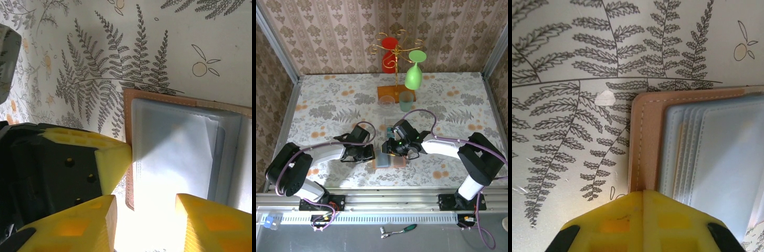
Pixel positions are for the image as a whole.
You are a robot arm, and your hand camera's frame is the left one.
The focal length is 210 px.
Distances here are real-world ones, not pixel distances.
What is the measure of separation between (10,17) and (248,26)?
0.972ft

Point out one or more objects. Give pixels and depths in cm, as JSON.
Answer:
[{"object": "open card holder", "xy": [174, 152], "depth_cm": 12.4}]

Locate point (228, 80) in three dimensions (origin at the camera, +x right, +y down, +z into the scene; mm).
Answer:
(51, -23, 99)

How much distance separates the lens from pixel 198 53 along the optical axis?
0.350ft

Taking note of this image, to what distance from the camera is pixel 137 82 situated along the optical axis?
0.473 ft

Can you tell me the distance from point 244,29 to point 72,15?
0.14 meters

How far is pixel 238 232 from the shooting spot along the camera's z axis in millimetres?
57

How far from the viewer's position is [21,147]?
120 millimetres

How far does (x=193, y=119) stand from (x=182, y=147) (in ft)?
0.06

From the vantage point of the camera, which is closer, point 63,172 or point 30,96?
point 63,172

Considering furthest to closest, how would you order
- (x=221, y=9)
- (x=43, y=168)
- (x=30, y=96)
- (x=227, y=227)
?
1. (x=30, y=96)
2. (x=43, y=168)
3. (x=221, y=9)
4. (x=227, y=227)

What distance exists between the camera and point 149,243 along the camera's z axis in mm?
181

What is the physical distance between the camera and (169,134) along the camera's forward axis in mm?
122

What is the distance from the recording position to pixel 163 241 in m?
0.17

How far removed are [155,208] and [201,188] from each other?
5.4cm

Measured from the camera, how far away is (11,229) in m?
0.12

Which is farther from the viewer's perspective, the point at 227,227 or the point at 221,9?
the point at 221,9

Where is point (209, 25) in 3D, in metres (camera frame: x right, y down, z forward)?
(0.042, -0.051, 0.099)
